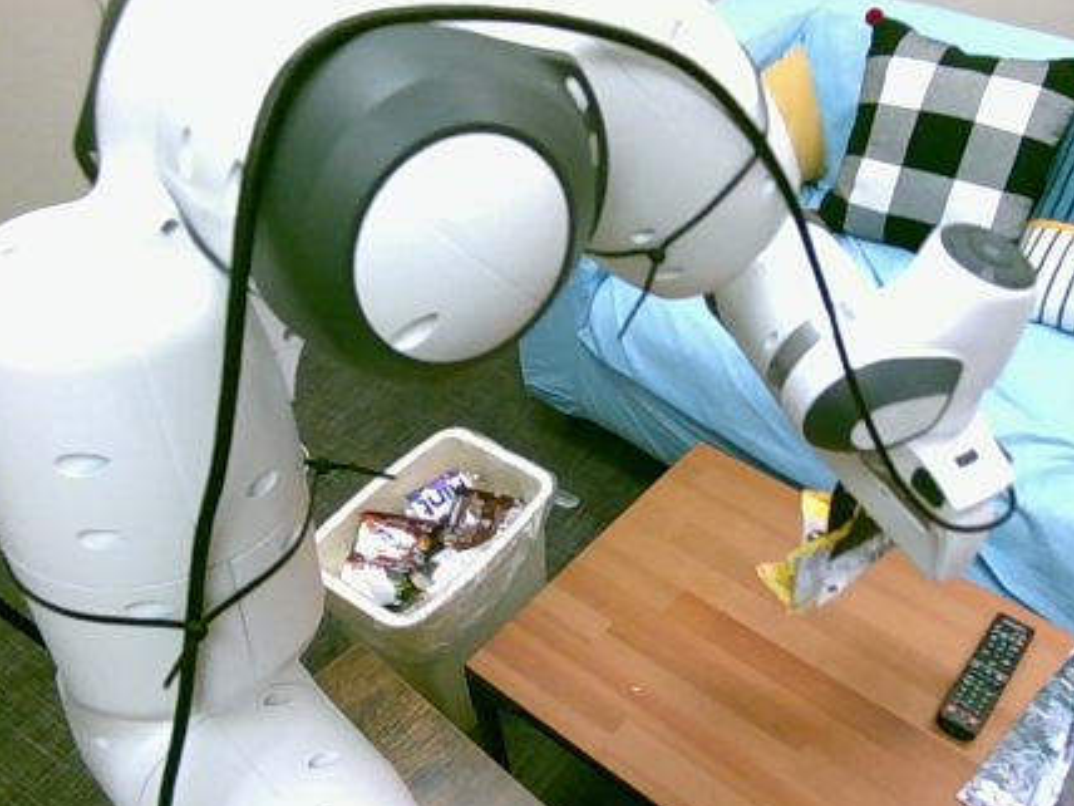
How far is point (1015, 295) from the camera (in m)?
0.605
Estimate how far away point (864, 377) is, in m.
0.592
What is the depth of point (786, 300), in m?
0.626
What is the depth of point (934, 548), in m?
0.740
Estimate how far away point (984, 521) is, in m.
0.720
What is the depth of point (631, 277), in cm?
45.4
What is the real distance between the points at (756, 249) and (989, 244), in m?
0.242
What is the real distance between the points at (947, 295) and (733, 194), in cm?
24.3
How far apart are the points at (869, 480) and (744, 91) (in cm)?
42.4
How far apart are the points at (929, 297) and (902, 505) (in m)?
0.205
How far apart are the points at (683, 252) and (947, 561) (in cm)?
40.5
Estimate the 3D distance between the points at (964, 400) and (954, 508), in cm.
7.6
